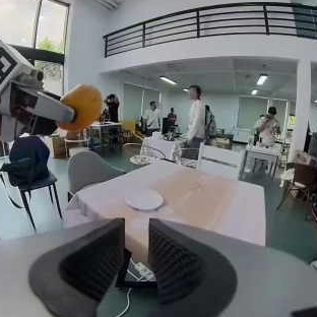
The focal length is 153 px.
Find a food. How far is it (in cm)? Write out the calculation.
Position in the image: (82, 105)
Edges: (79, 131), (83, 84)
Apparent size = √((83 - 79)² + (131 - 84)²) = 47 px
True size ≈ 7.8 cm
Depth = focal length × true size / apparent size = 153 × 7.8 / 47 = 25.4 cm
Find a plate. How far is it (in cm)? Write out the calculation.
Position in the image: (143, 199)
Edges: (125, 199), (164, 199)
Apparent size = 164 - 125 = 39 px
True size ≈ 15.9 cm
Depth = focal length × true size / apparent size = 153 × 15.9 / 39 = 62.4 cm
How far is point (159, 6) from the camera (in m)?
3.382
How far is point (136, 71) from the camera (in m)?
5.410
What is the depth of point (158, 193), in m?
0.655
